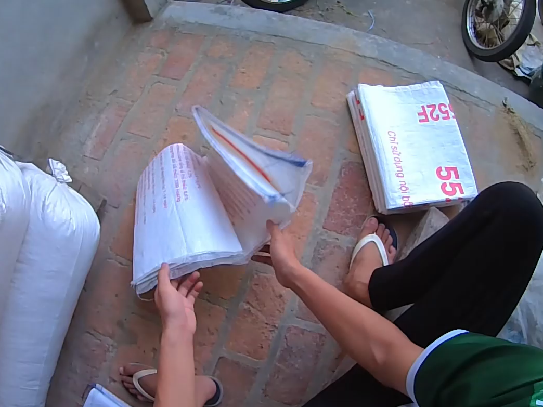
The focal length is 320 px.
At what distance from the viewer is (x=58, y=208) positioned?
1.710 ft

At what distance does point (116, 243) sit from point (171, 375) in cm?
45.2

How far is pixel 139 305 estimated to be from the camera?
0.72 meters

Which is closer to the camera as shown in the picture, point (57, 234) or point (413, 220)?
point (57, 234)

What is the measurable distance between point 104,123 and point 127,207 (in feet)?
1.00

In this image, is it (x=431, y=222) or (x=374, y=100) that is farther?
(x=374, y=100)

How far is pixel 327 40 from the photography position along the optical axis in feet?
3.02

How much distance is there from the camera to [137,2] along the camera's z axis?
89.3cm

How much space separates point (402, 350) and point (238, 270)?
0.45 m

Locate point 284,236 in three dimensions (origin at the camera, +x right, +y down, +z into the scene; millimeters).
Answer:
(25, 63, 608)

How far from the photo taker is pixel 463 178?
0.71 m

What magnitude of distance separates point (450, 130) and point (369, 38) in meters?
0.42

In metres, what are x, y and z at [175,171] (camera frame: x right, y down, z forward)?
(-0.214, -0.071, 0.692)

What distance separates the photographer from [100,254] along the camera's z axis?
2.463 ft

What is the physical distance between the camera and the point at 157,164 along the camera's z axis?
0.73 meters

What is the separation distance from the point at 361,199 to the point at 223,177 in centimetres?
34.9

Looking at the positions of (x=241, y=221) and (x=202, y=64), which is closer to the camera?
(x=241, y=221)

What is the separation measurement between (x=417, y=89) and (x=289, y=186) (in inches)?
20.33

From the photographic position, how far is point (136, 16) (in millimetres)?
948

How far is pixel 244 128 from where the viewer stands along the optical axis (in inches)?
33.35

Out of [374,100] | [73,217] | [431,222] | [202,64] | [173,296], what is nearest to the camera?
[173,296]

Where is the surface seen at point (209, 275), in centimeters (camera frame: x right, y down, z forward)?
(-14.4, 17.2, 73.5)

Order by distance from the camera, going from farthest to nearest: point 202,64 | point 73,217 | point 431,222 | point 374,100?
point 202,64
point 374,100
point 431,222
point 73,217
